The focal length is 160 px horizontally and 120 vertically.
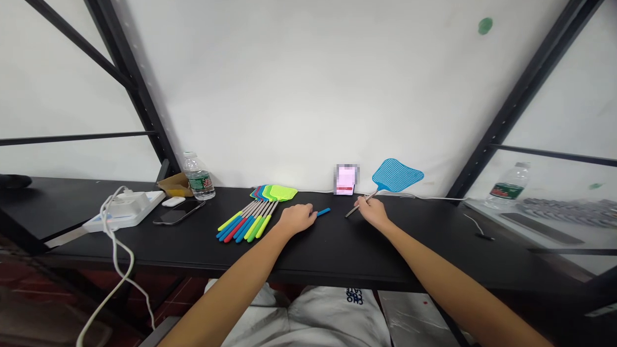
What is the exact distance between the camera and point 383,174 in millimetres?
399

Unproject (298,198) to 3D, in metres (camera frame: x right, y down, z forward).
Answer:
(-0.037, 0.127, 0.597)

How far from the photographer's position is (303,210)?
413 millimetres

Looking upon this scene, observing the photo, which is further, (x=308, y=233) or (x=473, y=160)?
(x=473, y=160)

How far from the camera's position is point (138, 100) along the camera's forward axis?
19.63 inches

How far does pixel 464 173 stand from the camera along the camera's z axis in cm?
56.7

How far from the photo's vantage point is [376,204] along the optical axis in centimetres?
40.2

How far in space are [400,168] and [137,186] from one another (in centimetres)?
99.7

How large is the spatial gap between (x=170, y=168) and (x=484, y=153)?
44.58 inches

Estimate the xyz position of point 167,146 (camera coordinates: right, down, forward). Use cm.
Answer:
(-51.5, -12.8, 59.0)

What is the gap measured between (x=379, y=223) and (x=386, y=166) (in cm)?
18.4

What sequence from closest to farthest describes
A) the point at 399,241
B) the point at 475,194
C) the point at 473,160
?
1. the point at 399,241
2. the point at 473,160
3. the point at 475,194

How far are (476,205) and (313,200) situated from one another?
64.6 centimetres

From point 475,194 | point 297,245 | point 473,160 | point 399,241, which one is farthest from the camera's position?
point 475,194

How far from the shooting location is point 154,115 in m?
0.536

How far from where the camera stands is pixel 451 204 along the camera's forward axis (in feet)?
2.002

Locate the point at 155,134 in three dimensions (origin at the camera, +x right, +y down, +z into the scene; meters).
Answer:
(-0.525, -0.177, 0.556)

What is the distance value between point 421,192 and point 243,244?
2.214 feet

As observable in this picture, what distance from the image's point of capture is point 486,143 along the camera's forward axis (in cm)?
50.0

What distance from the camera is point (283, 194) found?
0.592 metres

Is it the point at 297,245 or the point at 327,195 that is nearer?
the point at 297,245

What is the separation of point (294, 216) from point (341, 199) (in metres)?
0.275
